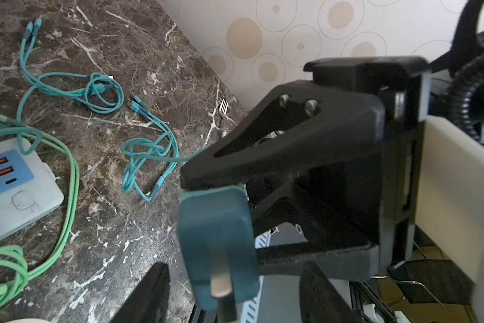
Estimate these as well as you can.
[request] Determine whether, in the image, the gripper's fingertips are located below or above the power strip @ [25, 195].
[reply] below
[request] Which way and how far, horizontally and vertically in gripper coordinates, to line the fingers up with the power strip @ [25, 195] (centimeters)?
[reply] left: 19.8 cm, down: 6.1 cm
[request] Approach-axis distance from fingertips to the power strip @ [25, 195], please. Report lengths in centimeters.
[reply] 12.3 cm
